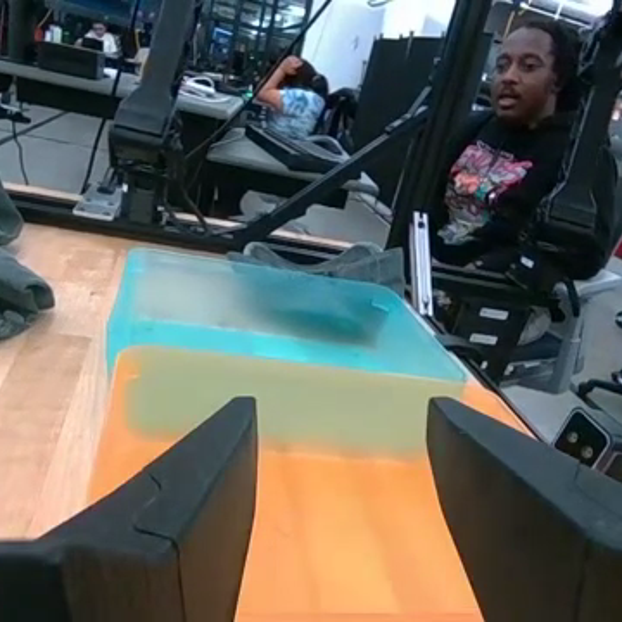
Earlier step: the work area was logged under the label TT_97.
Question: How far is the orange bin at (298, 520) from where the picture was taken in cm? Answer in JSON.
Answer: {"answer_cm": 33.5}

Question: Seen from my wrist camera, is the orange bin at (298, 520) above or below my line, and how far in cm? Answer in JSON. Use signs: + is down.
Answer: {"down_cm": 17.5}

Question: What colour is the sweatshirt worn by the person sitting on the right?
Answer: Black with a colourful print

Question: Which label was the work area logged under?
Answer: The work area was logged under the label TT_97.

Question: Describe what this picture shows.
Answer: A gripper's two dark jaws are over translucent coloured plastic items on a wooden table, with robot equipment and seated people in the background.

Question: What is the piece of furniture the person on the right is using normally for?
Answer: Sitting on

